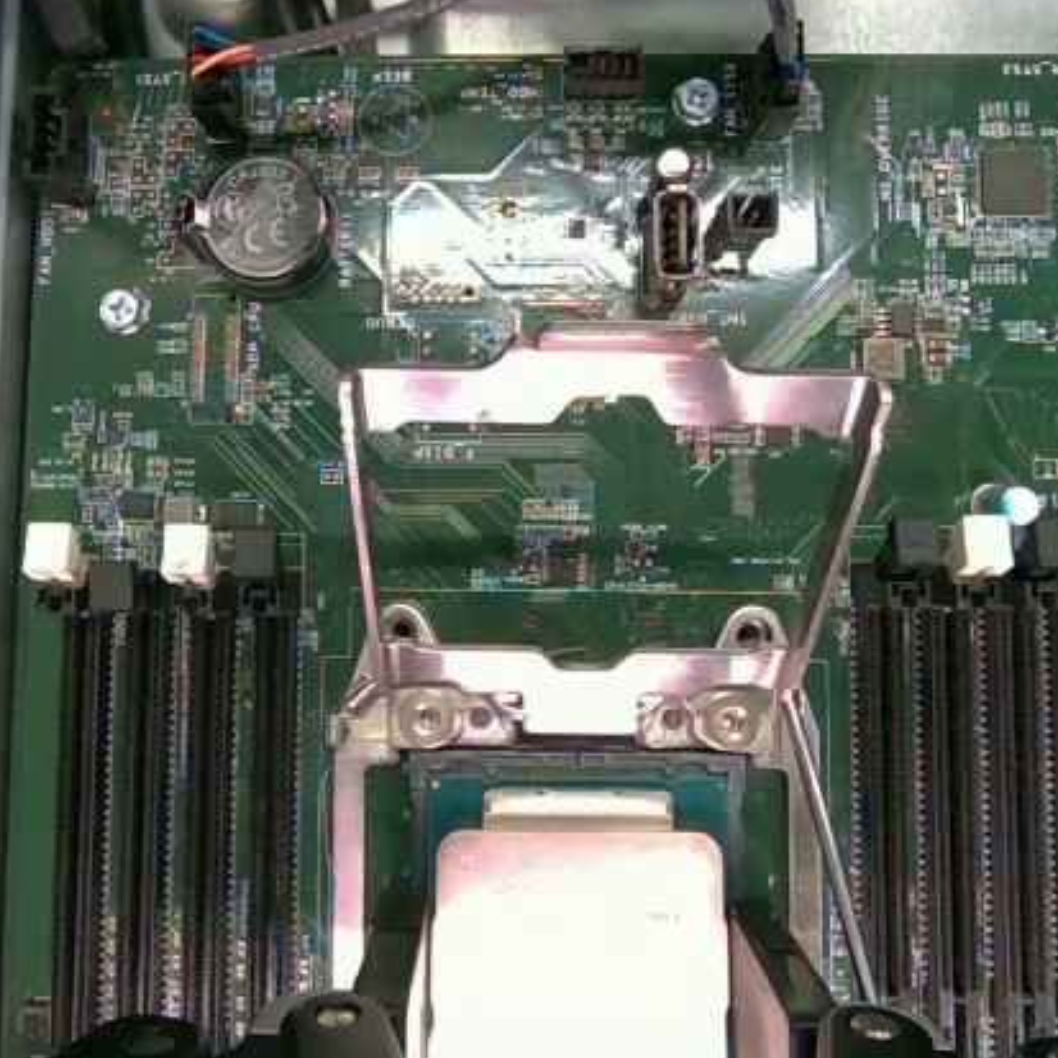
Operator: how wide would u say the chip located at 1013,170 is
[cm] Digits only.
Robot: 1.1
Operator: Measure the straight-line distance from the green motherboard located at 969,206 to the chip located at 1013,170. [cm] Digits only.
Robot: 0.9
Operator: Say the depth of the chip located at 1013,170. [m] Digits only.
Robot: 0.165
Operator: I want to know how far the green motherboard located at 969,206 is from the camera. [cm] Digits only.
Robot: 16.5
